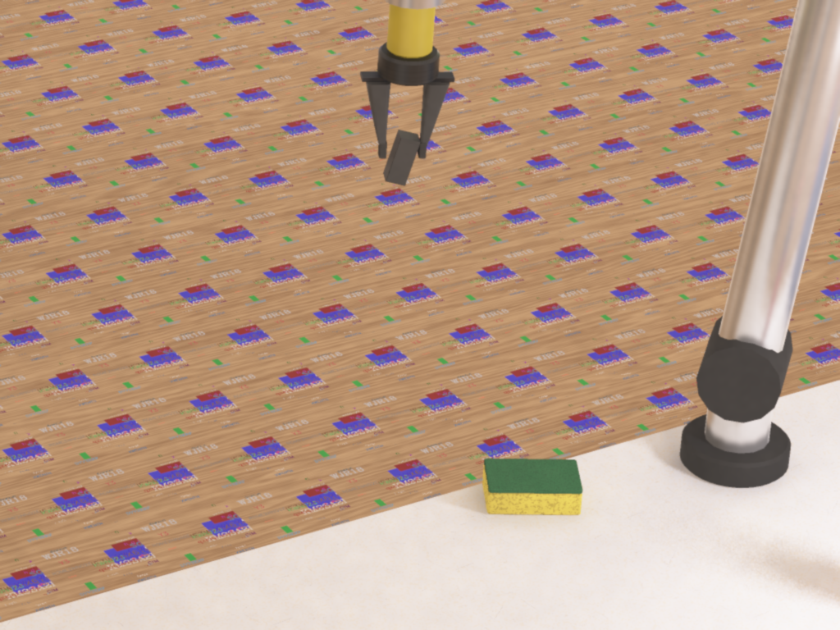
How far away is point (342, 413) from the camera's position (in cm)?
592.9

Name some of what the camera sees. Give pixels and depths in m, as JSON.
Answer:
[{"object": "sponge", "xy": [531, 486], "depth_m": 3.982}]

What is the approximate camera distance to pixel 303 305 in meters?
6.282

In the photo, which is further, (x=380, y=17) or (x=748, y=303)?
(x=380, y=17)

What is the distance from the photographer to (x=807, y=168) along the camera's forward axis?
3.896 meters

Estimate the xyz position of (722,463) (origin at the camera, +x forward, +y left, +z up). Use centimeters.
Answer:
(406.2, -36.6, -18.0)

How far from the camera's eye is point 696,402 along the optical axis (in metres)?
6.036

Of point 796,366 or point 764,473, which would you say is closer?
point 764,473

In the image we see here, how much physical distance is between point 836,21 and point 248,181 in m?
3.048

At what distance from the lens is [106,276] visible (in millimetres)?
6341

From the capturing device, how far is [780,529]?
13.112 ft

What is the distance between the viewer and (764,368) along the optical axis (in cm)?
400.2

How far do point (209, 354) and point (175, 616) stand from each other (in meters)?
2.351

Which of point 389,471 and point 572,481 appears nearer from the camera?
point 572,481

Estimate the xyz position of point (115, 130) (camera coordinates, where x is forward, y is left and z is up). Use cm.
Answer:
(691.6, 62.9, 38.0)

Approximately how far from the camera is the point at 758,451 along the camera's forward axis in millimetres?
4088

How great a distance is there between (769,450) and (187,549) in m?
1.644

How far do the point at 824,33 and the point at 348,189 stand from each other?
2.985m
